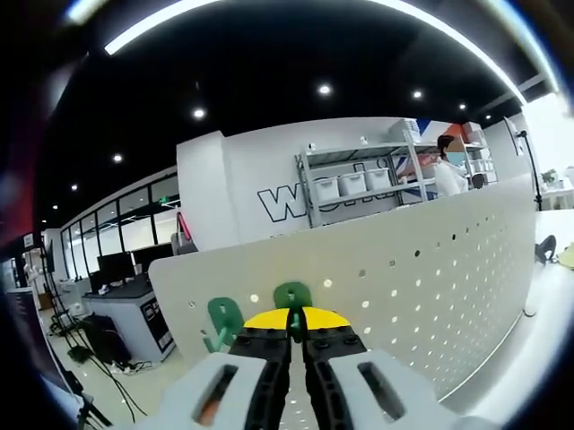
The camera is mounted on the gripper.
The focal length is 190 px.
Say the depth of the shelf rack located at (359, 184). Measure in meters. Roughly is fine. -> 2.04 meters from the camera.
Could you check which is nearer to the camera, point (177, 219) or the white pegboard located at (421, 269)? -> The white pegboard located at (421, 269).
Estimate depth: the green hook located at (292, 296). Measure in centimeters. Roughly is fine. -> I'd estimate 12 centimeters.
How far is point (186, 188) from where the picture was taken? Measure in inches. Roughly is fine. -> About 88 inches from the camera.
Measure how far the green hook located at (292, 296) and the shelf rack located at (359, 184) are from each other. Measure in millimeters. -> Approximately 2114 millimeters.
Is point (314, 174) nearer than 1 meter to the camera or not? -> No
